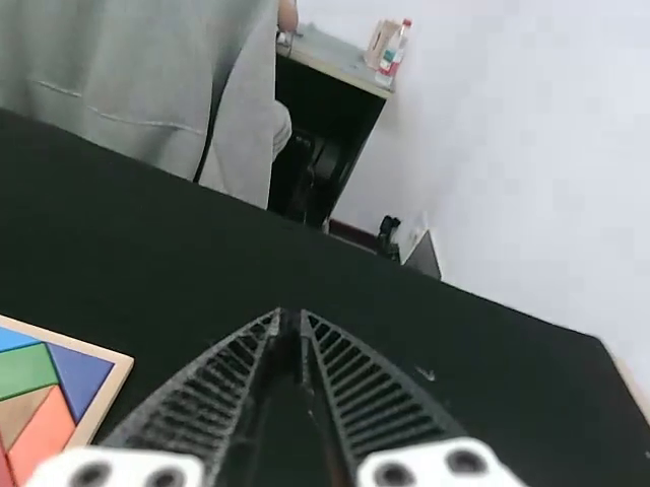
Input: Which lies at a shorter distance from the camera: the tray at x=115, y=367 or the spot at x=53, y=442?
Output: the spot at x=53, y=442
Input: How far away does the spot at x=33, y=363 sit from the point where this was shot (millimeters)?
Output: approximately 304 mm
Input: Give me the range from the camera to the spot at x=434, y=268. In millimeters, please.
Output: approximately 1639 mm
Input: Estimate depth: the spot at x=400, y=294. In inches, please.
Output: approximately 19.6 in
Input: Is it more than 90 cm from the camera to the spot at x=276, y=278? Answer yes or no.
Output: no
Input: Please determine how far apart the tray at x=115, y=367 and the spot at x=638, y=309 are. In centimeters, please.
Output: approximately 85.4 cm
